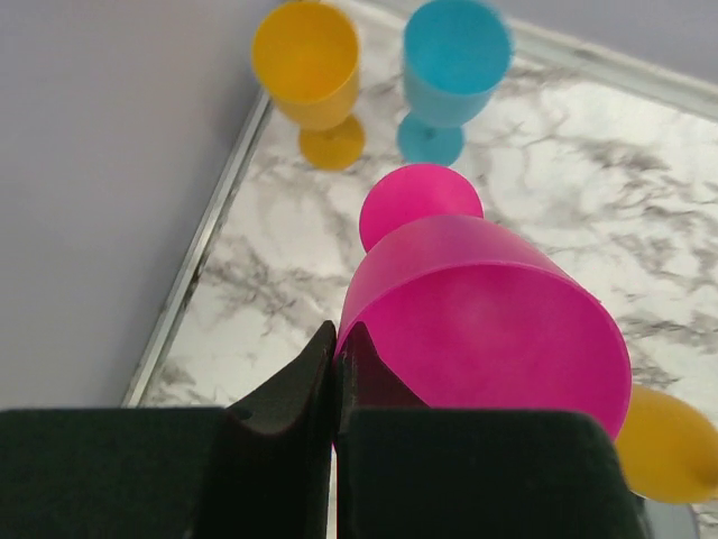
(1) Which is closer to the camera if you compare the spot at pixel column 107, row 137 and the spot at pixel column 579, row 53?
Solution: the spot at pixel column 107, row 137
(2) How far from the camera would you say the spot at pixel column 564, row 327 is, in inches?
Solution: 5.8 inches
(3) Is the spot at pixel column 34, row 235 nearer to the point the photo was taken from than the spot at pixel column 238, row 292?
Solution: yes
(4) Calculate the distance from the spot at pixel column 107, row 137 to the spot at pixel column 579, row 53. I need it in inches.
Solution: 19.6 inches
